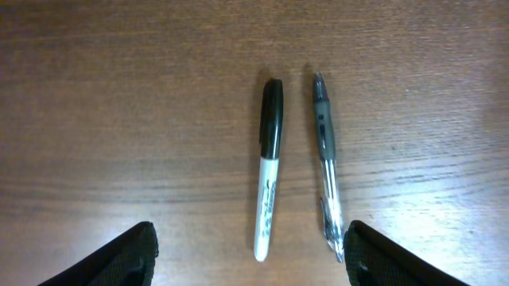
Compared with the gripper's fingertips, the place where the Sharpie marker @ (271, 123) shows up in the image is higher.
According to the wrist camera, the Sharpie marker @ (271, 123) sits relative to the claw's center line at 0.5 in up.
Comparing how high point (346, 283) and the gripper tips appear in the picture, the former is lower.
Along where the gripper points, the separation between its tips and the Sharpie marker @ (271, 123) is 3.2 in.
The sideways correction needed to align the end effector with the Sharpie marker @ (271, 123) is 0.4 in right.
